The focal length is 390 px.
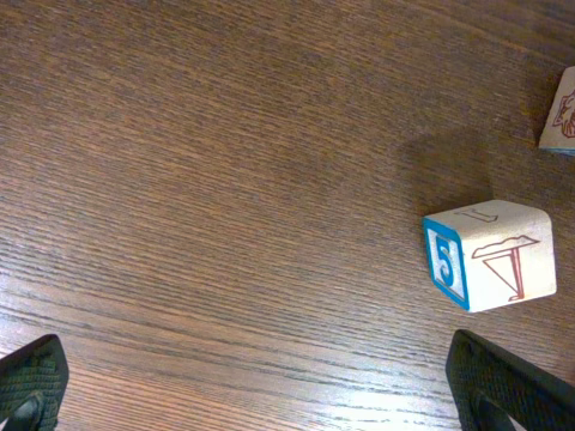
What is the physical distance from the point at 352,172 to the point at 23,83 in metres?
0.130

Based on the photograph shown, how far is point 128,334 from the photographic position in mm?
161

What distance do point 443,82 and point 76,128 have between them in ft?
0.465

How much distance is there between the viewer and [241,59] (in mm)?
144

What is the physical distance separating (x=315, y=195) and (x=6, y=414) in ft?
0.385

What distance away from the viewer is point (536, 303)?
0.175 metres

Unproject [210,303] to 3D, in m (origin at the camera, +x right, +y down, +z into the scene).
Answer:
(-0.033, 0.037, 0.161)

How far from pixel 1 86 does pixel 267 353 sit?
5.89 inches

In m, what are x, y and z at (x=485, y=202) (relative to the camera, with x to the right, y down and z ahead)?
(0.078, -0.005, 0.159)

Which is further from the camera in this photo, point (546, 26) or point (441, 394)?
point (441, 394)

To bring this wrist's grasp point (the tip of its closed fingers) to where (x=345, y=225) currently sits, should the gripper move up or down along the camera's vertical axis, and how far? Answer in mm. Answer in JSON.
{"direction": "up", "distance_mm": 30}

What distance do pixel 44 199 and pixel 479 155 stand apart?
17.3 cm

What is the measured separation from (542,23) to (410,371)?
14.9 centimetres

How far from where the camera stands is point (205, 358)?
166 mm

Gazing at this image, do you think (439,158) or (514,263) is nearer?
(514,263)

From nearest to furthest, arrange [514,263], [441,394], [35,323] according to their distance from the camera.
[514,263] → [35,323] → [441,394]

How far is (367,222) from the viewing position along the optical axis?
6.32 inches

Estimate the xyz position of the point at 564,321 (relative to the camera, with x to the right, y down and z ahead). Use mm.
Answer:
(121, 46, 177)

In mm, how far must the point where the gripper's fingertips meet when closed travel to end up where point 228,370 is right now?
83

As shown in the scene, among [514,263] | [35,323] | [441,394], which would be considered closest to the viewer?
[514,263]

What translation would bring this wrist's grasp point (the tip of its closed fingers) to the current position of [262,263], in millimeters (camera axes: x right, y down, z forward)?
(-3, -14, 65)

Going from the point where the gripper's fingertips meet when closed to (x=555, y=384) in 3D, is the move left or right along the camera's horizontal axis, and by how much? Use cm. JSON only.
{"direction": "right", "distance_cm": 5.4}

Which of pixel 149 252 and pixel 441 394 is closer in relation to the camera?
pixel 149 252

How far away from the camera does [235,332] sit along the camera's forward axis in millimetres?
165

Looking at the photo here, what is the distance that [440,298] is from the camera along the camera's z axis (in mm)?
170

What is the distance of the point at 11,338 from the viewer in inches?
6.15

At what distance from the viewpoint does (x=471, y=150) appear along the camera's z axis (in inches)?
6.24
